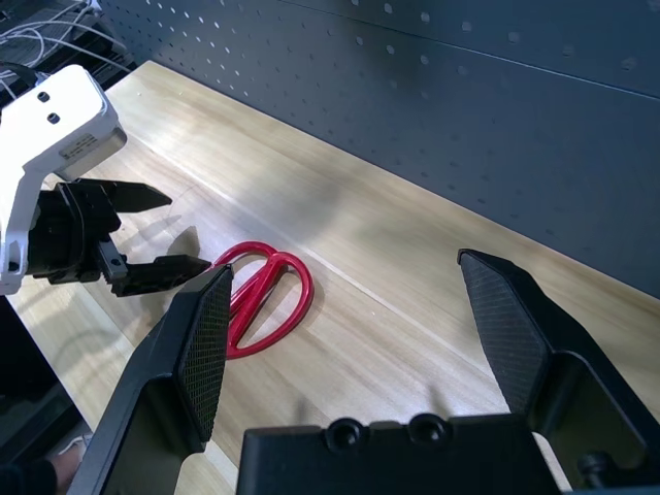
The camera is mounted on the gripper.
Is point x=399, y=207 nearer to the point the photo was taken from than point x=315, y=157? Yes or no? yes
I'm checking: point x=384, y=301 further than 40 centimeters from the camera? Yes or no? no
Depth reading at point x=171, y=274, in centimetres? 27.2
